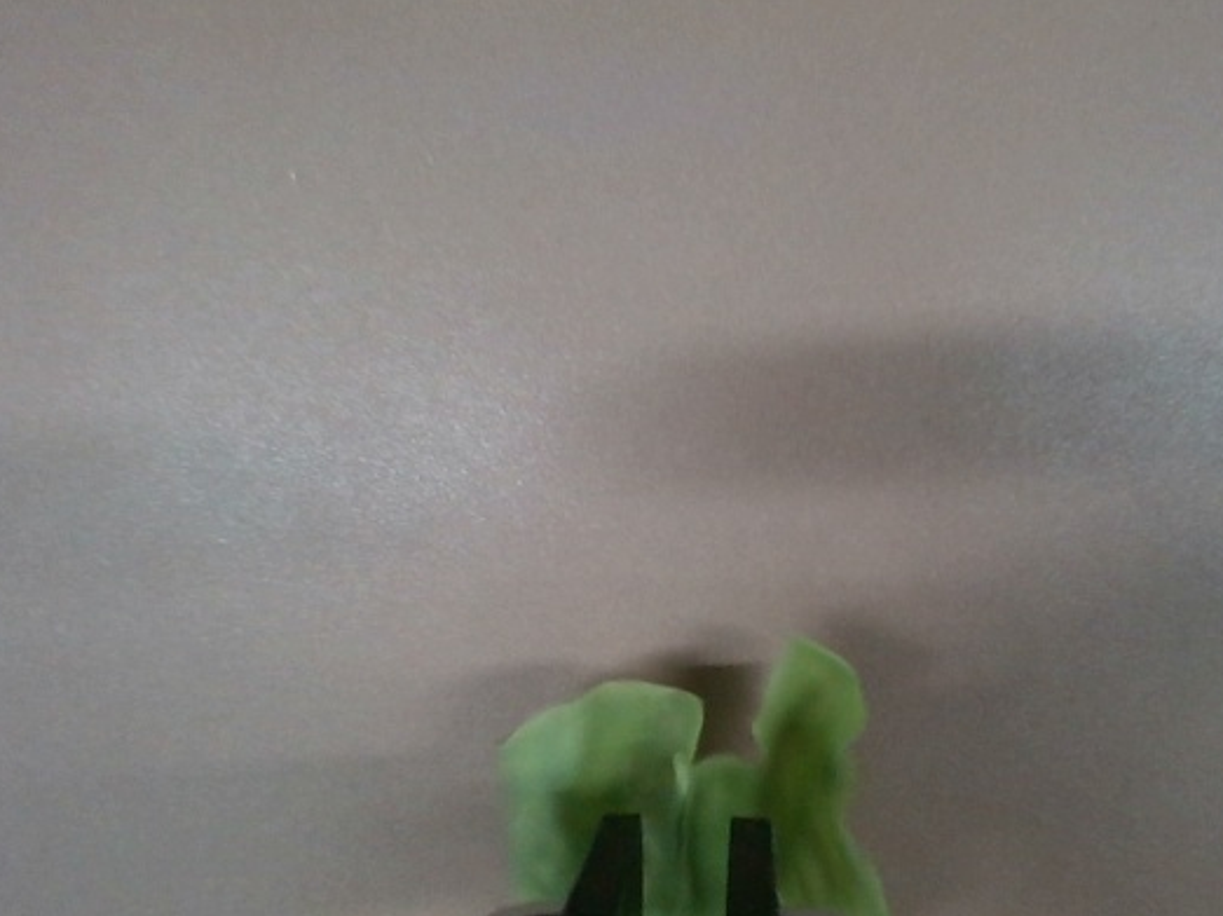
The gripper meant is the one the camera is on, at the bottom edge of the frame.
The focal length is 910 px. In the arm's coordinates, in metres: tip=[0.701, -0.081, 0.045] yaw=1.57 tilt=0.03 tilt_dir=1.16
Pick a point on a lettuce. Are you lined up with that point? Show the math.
Lettuce: at (610, 753)
Going straight down, the gripper lands at: (684, 890)
Gap right in the picture ≈ -0.014 m
Gap up in the picture ≈ 0.025 m
Picture right, in the arm's axes = (cos(yaw), sin(yaw)) = (cos(1.57), sin(1.57)) = (0.001, 1.000)
Picture up, in the arm's axes = (-sin(yaw), cos(yaw)) = (-1.000, 0.001)
Move = gap right * picture right + gap up * picture up = -0.014 * (0.001, 1.000) + 0.025 * (-1.000, 0.001) = (-0.025, -0.014) m
Goal = tip + move = (0.701, -0.081) + (-0.025, -0.014) = (0.676, -0.095) m
Distance to move = sqrt((-0.025)^2 + (-0.014)^2) = 0.029 m
Lined up (within 0.02 m)? 0.029 >= 0.02, so no
